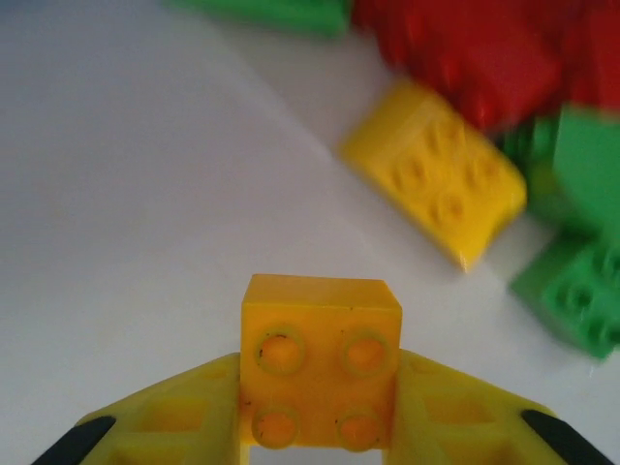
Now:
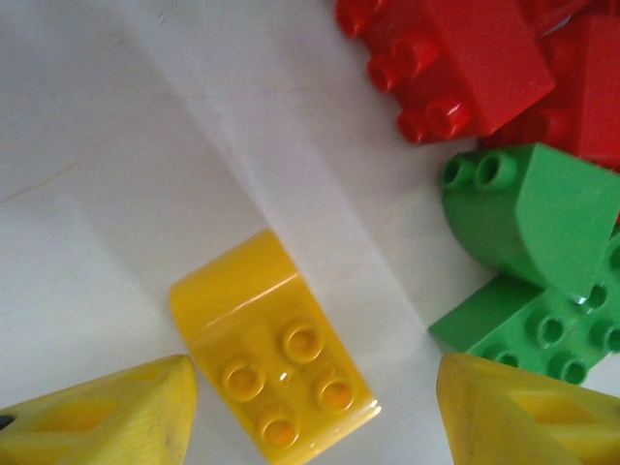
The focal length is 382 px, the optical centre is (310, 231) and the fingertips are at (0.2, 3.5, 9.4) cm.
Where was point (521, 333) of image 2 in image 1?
[589, 268]
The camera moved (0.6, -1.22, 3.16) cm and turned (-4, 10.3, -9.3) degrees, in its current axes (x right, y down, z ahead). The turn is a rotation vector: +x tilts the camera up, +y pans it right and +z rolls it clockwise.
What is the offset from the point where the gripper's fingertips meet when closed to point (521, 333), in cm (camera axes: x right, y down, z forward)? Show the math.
Match in image 1: (589, 268)
Lens distortion: small
Without the rotation = (589, 268) rotated by (4, -10.3, 9.3) degrees = (487, 273)
Parallax in y = 273 - 333 = -60 px
Pixels from centre = 273 - 231 = 42 px
Depth = (focal length × move down - pixels from centre × move ahead) / parallax = (382 × (-1.22) - 42 × 3.16) / (-60) = (-466.04 - 132.72) / (-60) = -598.76 / (-60) = 10.0 cm
Right of the camera = (x - centre x) × depth / focal length = (521 - 310) × 10.0 / 382 = 5.5 cm
Down from the camera = (y - centre y) × depth / focal length = (333 - 231) × 10.0 / 382 = 2.7 cm
Offset = (right, down, depth) - fingertips = (5.5, 2.7, 10.0) - (0.2, 3.5, 9.4) = (5.3, -0.8, 0.6) cm
Between the fingers? no
